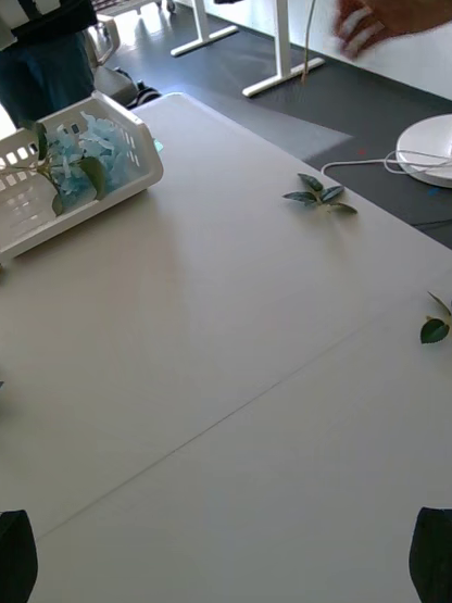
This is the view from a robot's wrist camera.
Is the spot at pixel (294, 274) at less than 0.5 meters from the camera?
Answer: No
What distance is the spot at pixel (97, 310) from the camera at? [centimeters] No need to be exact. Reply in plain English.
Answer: The spot at pixel (97, 310) lies at roughly 66 centimeters from the camera.
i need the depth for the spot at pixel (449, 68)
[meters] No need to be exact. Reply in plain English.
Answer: Along the camera's viewing axis, the spot at pixel (449, 68) is 2.21 meters out.
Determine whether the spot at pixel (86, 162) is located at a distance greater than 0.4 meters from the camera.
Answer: Yes
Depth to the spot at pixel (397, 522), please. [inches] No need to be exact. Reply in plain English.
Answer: The camera is separated from the spot at pixel (397, 522) by 16 inches.
